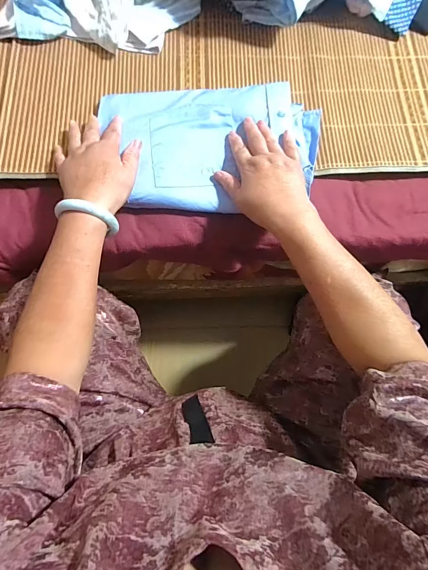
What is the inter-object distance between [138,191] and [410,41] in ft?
1.794

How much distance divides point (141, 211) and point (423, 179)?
0.425 metres

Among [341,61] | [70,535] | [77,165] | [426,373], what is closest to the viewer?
[70,535]

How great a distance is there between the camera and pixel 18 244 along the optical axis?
1.536 ft

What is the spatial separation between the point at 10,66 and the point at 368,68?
58.1cm

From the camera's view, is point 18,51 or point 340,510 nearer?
point 340,510

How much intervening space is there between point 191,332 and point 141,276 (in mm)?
332

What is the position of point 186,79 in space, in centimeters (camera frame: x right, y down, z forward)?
(-4.4, -33.1, 52.4)

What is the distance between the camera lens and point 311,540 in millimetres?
242

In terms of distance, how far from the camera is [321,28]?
0.563 metres

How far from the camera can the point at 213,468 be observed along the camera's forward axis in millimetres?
324

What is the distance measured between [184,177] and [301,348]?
303mm

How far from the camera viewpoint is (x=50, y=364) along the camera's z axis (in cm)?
36.3

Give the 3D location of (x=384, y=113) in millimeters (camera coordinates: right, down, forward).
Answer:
(274, -276, 526)

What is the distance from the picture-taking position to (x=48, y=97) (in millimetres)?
510

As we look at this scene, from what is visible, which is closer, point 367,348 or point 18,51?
point 367,348

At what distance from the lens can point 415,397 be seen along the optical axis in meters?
0.306

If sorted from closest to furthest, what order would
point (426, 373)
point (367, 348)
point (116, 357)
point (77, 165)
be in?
point (426, 373) < point (367, 348) < point (77, 165) < point (116, 357)

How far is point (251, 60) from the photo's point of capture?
544mm

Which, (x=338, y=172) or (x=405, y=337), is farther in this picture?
(x=338, y=172)

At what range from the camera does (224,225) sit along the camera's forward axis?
19.11 inches

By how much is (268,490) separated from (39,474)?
0.196 meters

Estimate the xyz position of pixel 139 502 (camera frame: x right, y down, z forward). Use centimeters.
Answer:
(-6.3, 18.3, 27.5)
